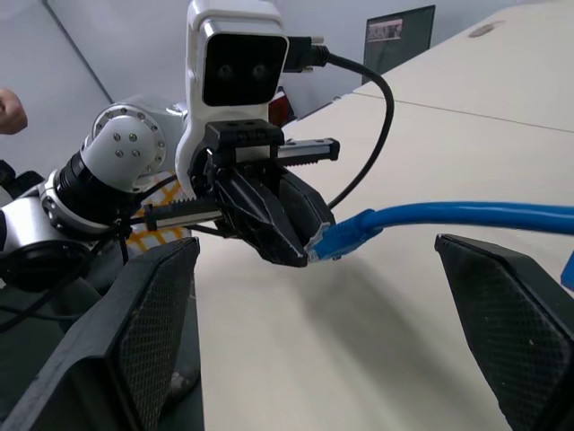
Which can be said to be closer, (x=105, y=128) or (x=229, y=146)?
(x=229, y=146)

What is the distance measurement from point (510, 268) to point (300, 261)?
0.07 meters

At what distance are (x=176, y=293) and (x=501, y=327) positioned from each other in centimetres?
7.1

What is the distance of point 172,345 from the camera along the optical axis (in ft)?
0.25

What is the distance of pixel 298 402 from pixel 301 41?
219 millimetres

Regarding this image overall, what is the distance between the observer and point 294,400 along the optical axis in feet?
0.74

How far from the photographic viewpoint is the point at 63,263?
28.4 centimetres

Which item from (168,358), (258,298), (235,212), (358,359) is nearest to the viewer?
(168,358)

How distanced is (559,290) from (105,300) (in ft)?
0.28

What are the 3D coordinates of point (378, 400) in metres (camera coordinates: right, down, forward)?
(0.056, 0.109, 0.204)

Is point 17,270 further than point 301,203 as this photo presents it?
Yes

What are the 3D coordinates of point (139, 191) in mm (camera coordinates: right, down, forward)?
(-117, -20, 286)

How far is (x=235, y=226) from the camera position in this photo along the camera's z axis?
16.9 cm

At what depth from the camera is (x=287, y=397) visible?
0.757 ft

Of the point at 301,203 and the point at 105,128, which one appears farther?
the point at 105,128

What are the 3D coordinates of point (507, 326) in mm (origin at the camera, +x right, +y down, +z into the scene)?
(46, 23, 71)

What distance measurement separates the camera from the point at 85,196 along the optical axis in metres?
0.27

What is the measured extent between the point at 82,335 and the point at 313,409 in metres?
0.19

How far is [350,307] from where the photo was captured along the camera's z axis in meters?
0.27

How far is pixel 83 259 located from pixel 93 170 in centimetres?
8.3

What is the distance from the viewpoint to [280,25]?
170mm

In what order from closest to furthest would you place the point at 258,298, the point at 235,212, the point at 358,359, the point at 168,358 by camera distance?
1. the point at 168,358
2. the point at 235,212
3. the point at 358,359
4. the point at 258,298

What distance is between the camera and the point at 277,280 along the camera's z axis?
33.2 centimetres
